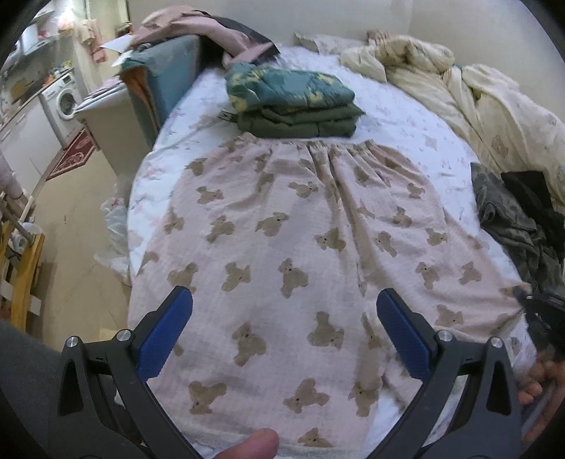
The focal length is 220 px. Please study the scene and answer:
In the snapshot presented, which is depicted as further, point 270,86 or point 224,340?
point 270,86

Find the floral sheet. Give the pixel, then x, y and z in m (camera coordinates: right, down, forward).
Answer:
[406,120], at (0.354, -0.311, 0.499)

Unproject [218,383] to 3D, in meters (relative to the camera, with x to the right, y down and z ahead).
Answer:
(-0.064, 0.152, 0.166)

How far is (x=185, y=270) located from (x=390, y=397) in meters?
0.279

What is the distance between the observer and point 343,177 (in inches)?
13.03

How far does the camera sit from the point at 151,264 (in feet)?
0.712

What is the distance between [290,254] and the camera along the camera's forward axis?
0.264 meters

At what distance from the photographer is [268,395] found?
16.8 centimetres

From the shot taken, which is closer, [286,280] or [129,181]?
[286,280]

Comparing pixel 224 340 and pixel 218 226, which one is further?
pixel 218 226

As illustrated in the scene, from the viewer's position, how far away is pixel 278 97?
1.206 ft

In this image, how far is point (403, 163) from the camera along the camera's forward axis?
0.377 metres

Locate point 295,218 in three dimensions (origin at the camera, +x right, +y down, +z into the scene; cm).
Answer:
(1.5, -1.4, 28.7)

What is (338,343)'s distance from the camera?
207 mm

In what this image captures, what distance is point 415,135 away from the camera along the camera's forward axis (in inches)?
18.02

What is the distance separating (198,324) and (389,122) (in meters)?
0.597

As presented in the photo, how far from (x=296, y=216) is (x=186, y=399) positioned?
10.08 inches

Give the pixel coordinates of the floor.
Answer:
(70, 219)

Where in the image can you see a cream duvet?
(458,81)

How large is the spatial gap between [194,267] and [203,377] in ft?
0.411
